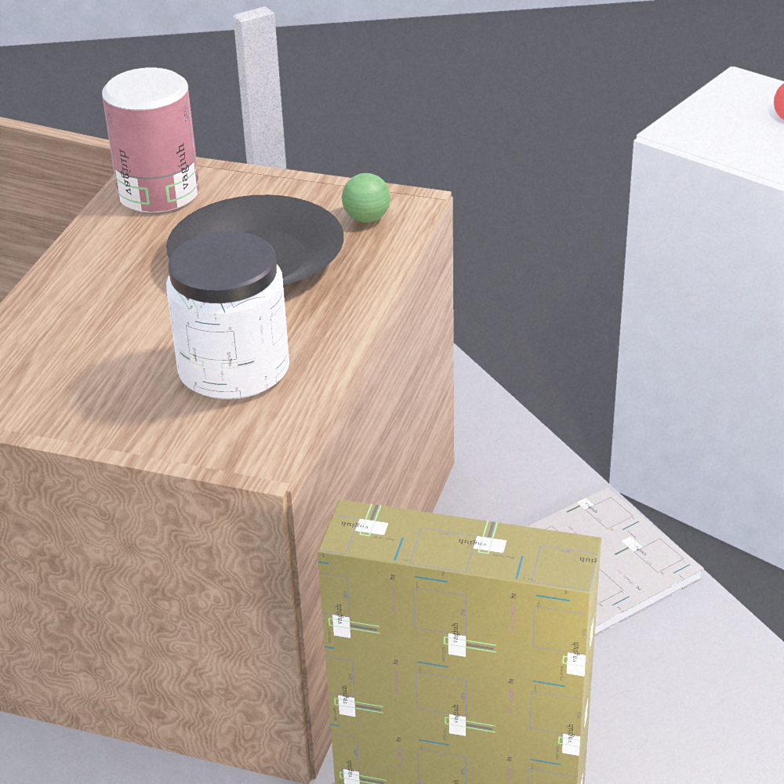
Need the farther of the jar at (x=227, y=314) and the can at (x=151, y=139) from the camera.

The can.

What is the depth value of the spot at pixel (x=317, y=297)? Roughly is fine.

Around 1.3 m.

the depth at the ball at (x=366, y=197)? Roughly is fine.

Around 1.4 m.

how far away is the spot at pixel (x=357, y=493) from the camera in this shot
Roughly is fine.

Around 1.3 m.

